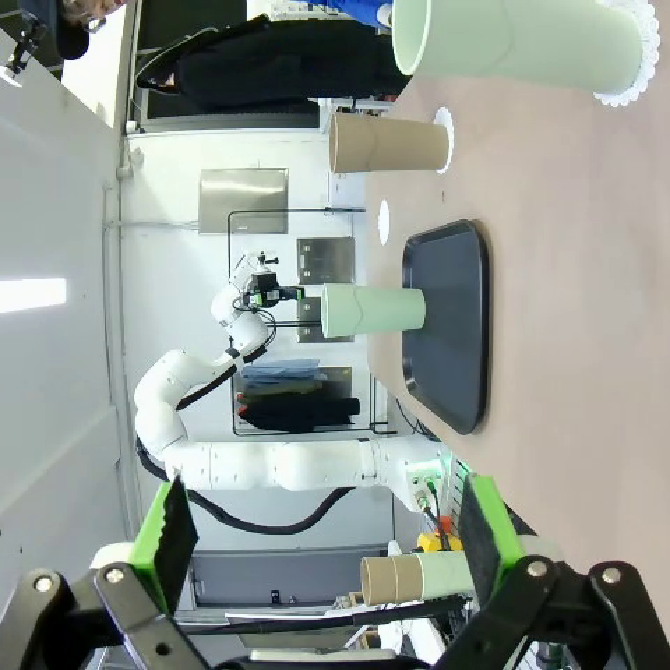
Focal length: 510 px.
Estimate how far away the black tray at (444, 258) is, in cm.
68.4
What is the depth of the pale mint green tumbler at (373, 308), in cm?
80.0
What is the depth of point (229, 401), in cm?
444.2
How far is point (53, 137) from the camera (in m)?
2.754
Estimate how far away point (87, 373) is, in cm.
352.5
